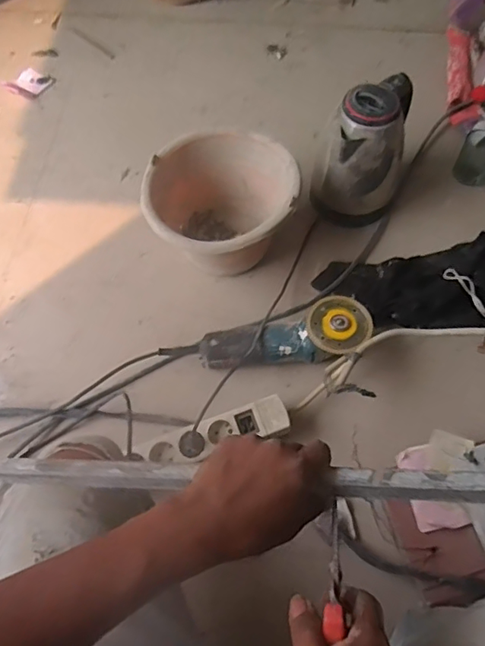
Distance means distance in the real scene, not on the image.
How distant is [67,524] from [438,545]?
48.1 centimetres

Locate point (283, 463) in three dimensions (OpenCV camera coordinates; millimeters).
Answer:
(30, 103, 374)

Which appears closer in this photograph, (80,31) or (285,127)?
(285,127)

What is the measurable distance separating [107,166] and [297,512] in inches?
34.41

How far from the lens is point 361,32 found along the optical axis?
1.206 meters

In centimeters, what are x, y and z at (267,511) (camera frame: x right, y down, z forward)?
(1.8, 13.6, 36.8)

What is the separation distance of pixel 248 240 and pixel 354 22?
78.3 centimetres

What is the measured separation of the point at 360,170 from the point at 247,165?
19.4 cm

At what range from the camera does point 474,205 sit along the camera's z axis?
3.157 feet

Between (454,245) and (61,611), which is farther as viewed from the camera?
(454,245)

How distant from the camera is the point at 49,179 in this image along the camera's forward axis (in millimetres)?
1035

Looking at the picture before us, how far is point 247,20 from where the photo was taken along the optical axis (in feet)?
4.047

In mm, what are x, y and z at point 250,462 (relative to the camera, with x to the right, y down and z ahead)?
(6, 104, 382)

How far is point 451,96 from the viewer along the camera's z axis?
1.077 meters

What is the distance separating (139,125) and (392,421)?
792mm

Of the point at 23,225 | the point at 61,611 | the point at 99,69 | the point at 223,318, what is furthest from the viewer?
the point at 99,69

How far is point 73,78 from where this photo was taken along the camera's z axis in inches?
45.87

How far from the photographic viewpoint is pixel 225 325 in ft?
2.910

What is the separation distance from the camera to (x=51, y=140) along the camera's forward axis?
3.517ft

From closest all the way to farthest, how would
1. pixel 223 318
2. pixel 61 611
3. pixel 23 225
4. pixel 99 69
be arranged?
pixel 61 611
pixel 223 318
pixel 23 225
pixel 99 69

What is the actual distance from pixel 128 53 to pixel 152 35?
0.266 feet

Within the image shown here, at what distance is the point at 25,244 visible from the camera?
961 mm

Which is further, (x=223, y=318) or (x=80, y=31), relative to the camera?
(x=80, y=31)
